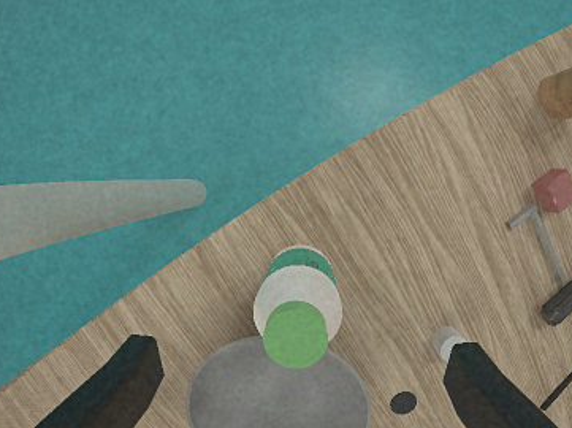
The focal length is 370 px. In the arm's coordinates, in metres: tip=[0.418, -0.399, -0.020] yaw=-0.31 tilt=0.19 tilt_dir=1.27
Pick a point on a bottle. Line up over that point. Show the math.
Bottle: at (297, 317)
Spot straight below the gripper: (305, 295)
Gap right in the picture ≈ -0.004 m
Gap up in the picture ≈ -0.005 m
Picture right, in the arm's axes = (cos(yaw), sin(yaw)) = (cos(-0.31), sin(-0.31)) = (0.952, -0.305)
Picture up, in the arm's axes = (-sin(yaw), cos(yaw)) = (0.305, 0.952)
Move = gap right * picture right + gap up * picture up = -0.004 * (0.952, -0.305) + (-0.005) * (0.305, 0.952) = (-0.005, -0.004) m
Goal = tip + move = (0.418, -0.399) + (-0.005, -0.004) = (0.413, -0.403) m
Length of the move = sqrt((-0.005)^2 + (-0.004)^2) = 0.006 m
Already lined up (within 0.02 m)? 0.006 < 0.02, so yes
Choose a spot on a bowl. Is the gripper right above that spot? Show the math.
Bowl: at (278, 412)
Spot straight below the gripper: (305, 295)
Gap right in the picture ≈ -0.022 m
Gap up in the picture ≈ -0.138 m
Picture right, in the arm's axes = (cos(yaw), sin(yaw)) = (cos(-0.31), sin(-0.31)) = (0.952, -0.305)
Picture up, in the arm's axes = (-sin(yaw), cos(yaw)) = (0.305, 0.952)
Move = gap right * picture right + gap up * picture up = -0.022 * (0.952, -0.305) + (-0.138) * (0.305, 0.952) = (-0.063, -0.125) m
Goal = tip + move = (0.418, -0.399) + (-0.063, -0.125) = (0.355, -0.524) m
Length of the move = sqrt((-0.063)^2 + (-0.125)^2) = 0.140 m
Lined up (within 0.02 m)? 0.140 >= 0.02, so no
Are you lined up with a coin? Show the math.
Coin: at (403, 403)
Spot straight below the gripper: (305, 295)
Gap right in the picture ≈ 0.088 m
Gap up in the picture ≈ -0.129 m
Picture right, in the arm's axes = (cos(yaw), sin(yaw)) = (cos(-0.31), sin(-0.31)) = (0.952, -0.305)
Picture up, in the arm's axes = (-sin(yaw), cos(yaw)) = (0.305, 0.952)
Move = gap right * picture right + gap up * picture up = 0.088 * (0.952, -0.305) + (-0.129) * (0.305, 0.952) = (0.044, -0.150) m
Goal = tip + move = (0.418, -0.399) + (0.044, -0.150) = (0.462, -0.549) m
Length of the move = sqrt(0.044^2 + (-0.150)^2) = 0.156 m
Lined up (within 0.02 m)? 0.156 >= 0.02, so no
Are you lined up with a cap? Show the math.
Cap: at (446, 341)
Spot straight below the gripper: (305, 295)
Gap right in the picture ≈ 0.110 m
Gap up in the picture ≈ -0.061 m
Picture right, in the arm's axes = (cos(yaw), sin(yaw)) = (cos(-0.31), sin(-0.31)) = (0.952, -0.305)
Picture up, in the arm's axes = (-sin(yaw), cos(yaw)) = (0.305, 0.952)
Move = gap right * picture right + gap up * picture up = 0.110 * (0.952, -0.305) + (-0.061) * (0.305, 0.952) = (0.086, -0.092) m
Goal = tip + move = (0.418, -0.399) + (0.086, -0.092) = (0.504, -0.491) m
Length of the move = sqrt(0.086^2 + (-0.092)^2) = 0.126 m
Lined up (within 0.02 m)? 0.126 >= 0.02, so no
